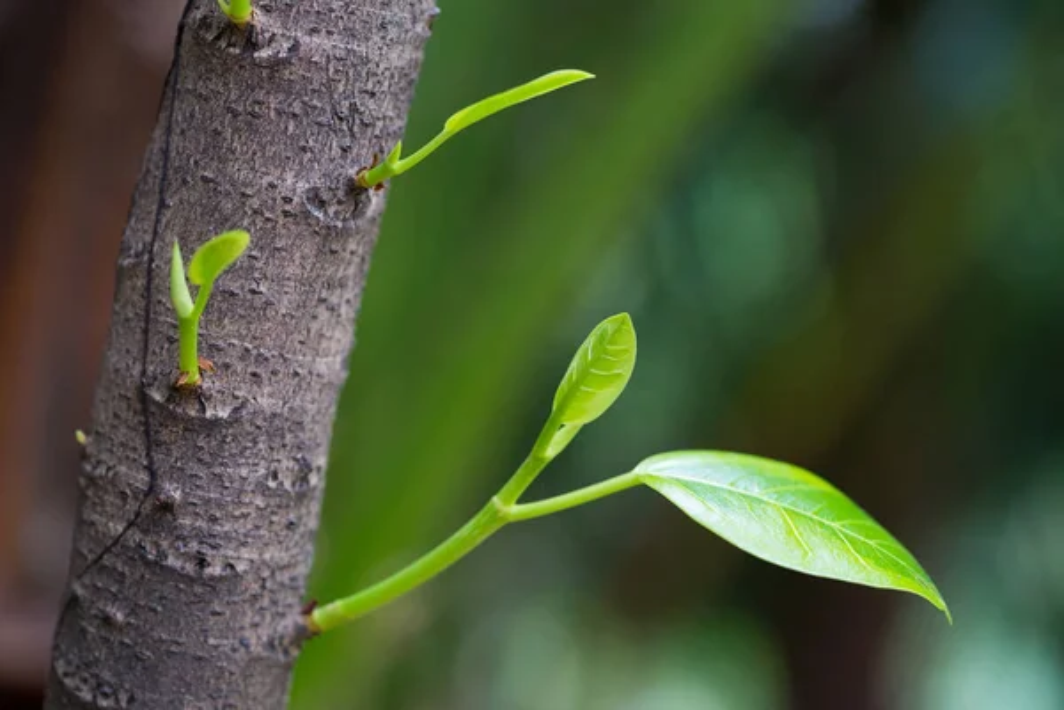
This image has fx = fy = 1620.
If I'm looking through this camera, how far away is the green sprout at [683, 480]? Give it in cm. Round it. It's 31 centimeters away.
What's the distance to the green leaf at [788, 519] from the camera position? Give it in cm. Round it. 31 centimeters.
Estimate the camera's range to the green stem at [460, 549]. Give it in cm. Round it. Looks like 30 centimeters.
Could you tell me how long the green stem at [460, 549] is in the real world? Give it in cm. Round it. Somewhere around 7 centimeters.
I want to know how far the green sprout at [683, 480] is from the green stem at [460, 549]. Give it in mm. Around 44 millimeters, point to point.
